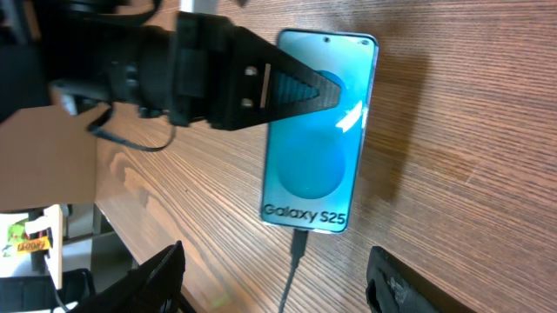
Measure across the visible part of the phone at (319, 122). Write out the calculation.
True span ≈ 13.9 cm
Edges: (309, 229), (328, 33)
Span in pixels = √((328 - 309)² + (229 - 33)²) = 197 px
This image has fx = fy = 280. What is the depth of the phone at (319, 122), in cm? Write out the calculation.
Distance = focal length × true span / span in pixels = 280 × 13.9 / 197 = 19.8 cm
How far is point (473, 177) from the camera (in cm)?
19.3
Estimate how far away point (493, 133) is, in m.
0.184
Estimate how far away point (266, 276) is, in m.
0.337
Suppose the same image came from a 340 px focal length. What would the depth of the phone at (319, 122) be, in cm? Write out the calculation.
Distance = focal length × true span / span in pixels = 340 × 13.9 / 197 = 24.0 cm
